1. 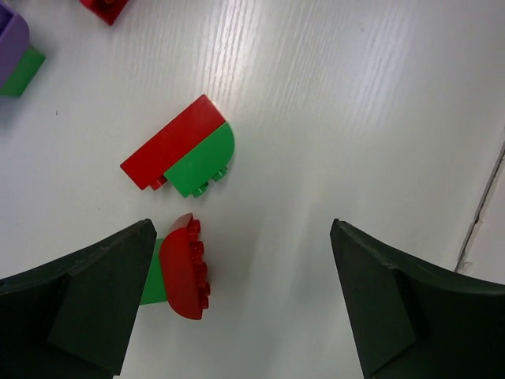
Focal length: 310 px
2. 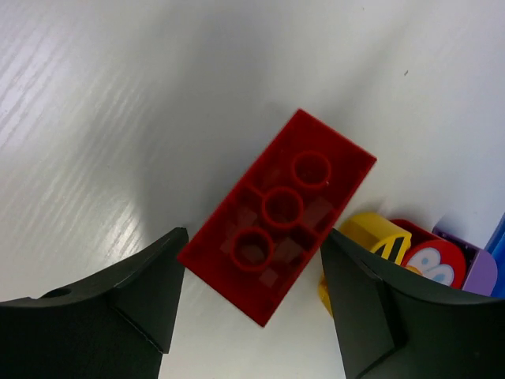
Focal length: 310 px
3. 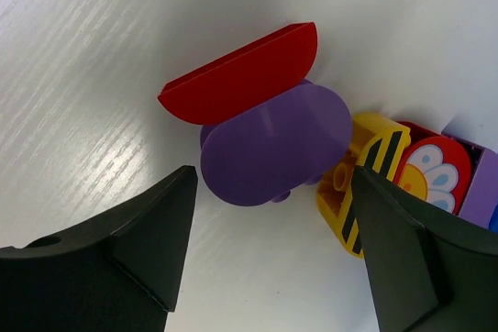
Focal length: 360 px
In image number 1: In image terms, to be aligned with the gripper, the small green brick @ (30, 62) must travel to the right.
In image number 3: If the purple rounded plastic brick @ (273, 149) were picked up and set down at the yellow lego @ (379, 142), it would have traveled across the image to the right.
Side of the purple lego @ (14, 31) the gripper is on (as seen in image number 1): right
